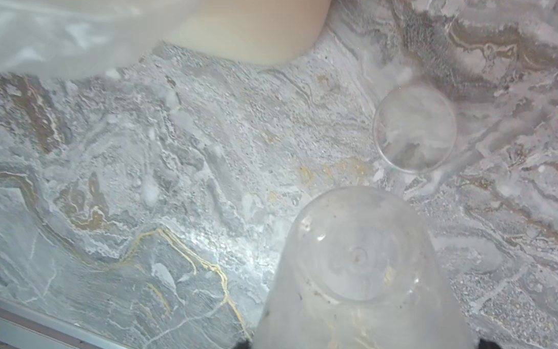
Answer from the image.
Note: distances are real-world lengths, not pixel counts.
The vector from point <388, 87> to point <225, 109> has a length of 13.8 cm.
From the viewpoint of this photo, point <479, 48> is 23.4 cm away.
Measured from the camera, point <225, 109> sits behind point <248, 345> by 21.1 cm.
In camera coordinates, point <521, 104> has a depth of 22.6 cm.
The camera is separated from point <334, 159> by 28.0 cm.
